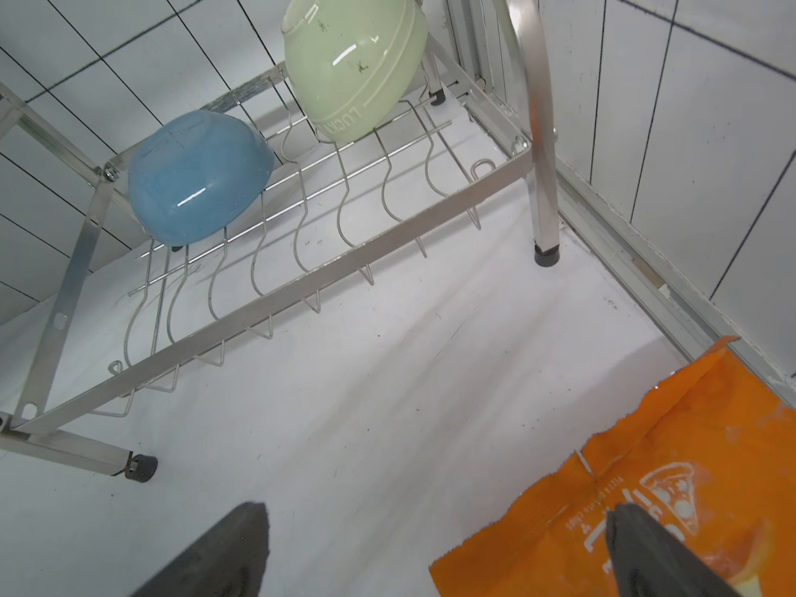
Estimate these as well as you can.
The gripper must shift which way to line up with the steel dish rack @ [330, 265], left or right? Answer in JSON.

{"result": "left"}

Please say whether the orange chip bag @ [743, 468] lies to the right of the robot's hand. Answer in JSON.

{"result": true}

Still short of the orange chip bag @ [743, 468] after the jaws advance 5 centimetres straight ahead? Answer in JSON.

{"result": false}

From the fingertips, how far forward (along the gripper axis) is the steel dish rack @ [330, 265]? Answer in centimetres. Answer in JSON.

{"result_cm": 10.7}

